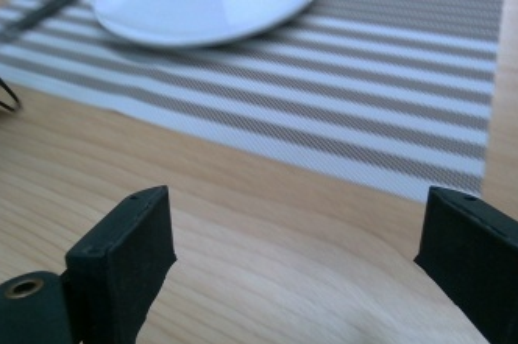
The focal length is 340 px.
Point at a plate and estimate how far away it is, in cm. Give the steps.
Position in the image: (194, 16)
Edges: (100, 24), (278, 24)
Size in pixels = 278 − 100 = 178 px
Actual size ≈ 14.1 cm
Distance from the camera = focal length × actual size ÷ size in pixels = 340 × 14.1 ÷ 178 = 26.9 cm
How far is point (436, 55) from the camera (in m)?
0.232
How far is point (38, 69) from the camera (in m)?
0.268
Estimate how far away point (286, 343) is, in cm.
13.8
